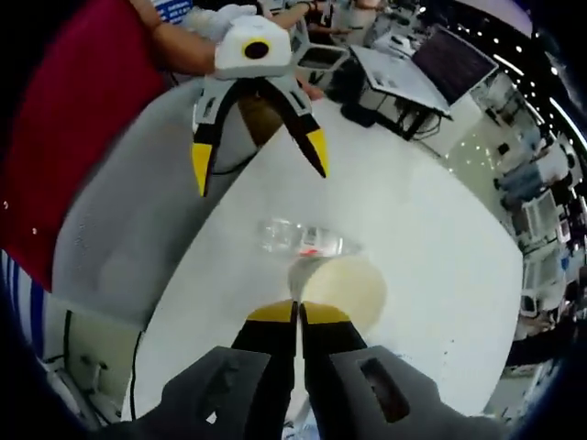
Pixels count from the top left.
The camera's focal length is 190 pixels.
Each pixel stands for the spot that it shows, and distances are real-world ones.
need distance the spot at (239,236) to the spot at (438,244)
A rough figure will do.
~430 millimetres
What's the depth to the cup @ (344,289)? A rough figure will do.
~131 millimetres
how far the spot at (437,304) from the cup @ (344,289)
A rough figure will do.
~349 millimetres
